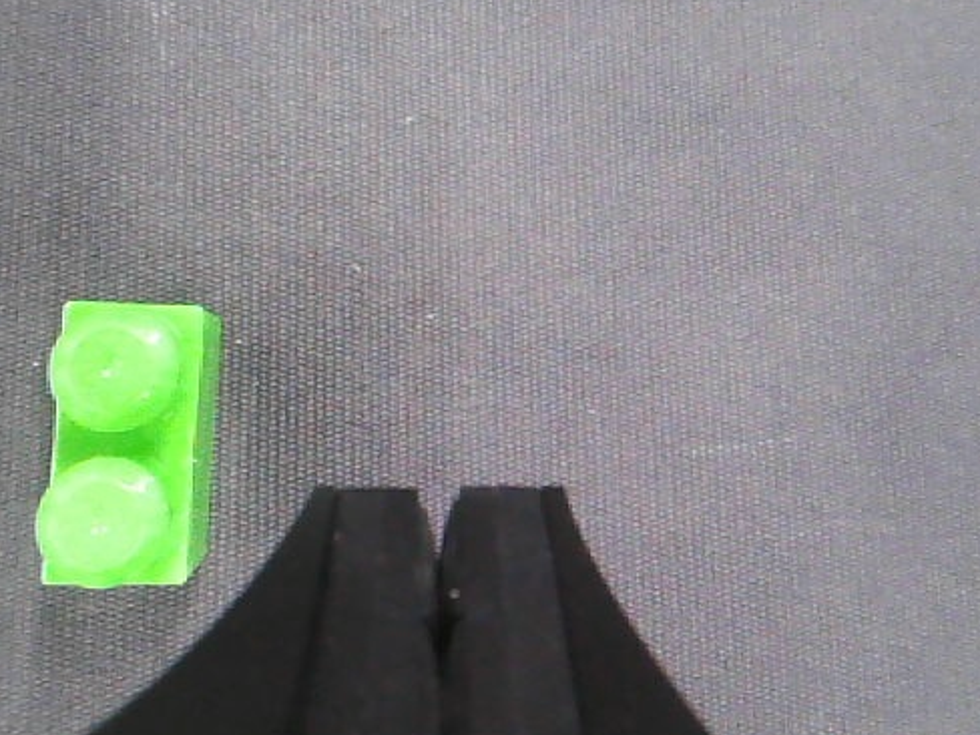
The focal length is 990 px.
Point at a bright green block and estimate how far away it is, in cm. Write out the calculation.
Pixel: (125, 511)
Edge pixels: (118, 585), (138, 304)
Apparent size = sqrt((138 - 118)**2 + (585 - 304)**2) = 282 px
True size ~ 6.0 cm
Distance from the camera = focal length * true size / apparent size = 990 * 6.0 / 282 = 21.1 cm
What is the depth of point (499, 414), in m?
0.26
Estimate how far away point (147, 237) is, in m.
0.26
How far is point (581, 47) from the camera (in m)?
0.27
